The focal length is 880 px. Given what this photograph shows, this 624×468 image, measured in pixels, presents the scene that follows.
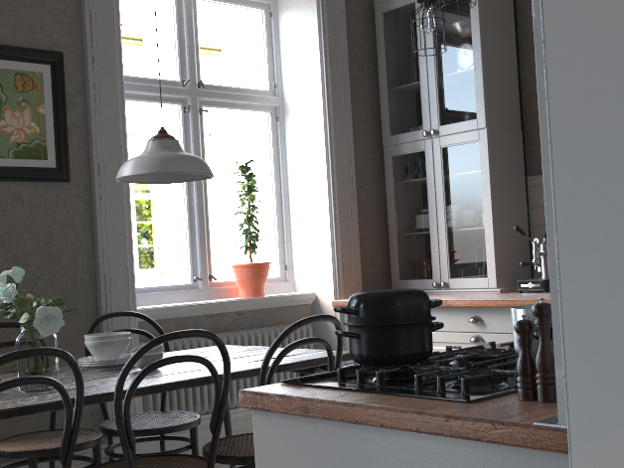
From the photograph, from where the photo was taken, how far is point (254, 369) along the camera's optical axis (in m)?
3.16

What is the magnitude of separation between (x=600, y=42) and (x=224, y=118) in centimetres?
879

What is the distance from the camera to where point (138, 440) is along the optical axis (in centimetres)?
401

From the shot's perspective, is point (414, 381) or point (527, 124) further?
point (527, 124)

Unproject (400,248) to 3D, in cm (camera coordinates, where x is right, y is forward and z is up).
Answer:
(55, 546, -9)

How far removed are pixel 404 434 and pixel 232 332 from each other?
3.57 m

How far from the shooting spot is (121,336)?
11.1 ft

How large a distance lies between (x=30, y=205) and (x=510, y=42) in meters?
2.86

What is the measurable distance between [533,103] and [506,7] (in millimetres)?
580

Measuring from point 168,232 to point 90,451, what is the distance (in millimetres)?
5181

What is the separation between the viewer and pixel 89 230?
13.9ft

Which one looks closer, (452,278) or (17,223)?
(17,223)

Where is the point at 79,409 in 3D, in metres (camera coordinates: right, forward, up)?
(-0.67, 2.52, -0.51)

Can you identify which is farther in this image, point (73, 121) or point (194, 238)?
point (194, 238)

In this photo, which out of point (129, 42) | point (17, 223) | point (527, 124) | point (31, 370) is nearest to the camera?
point (31, 370)

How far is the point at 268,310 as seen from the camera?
5.20m

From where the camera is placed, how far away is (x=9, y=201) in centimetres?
397

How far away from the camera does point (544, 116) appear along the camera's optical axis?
1.22 m

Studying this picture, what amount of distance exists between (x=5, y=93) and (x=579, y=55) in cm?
336

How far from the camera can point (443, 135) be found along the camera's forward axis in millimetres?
5188

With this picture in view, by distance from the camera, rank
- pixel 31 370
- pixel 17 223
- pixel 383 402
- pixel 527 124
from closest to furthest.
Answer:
1. pixel 383 402
2. pixel 31 370
3. pixel 17 223
4. pixel 527 124

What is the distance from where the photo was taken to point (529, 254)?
5.14 meters

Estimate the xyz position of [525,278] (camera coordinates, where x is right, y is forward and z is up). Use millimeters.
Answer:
(1234, 5096, -260)
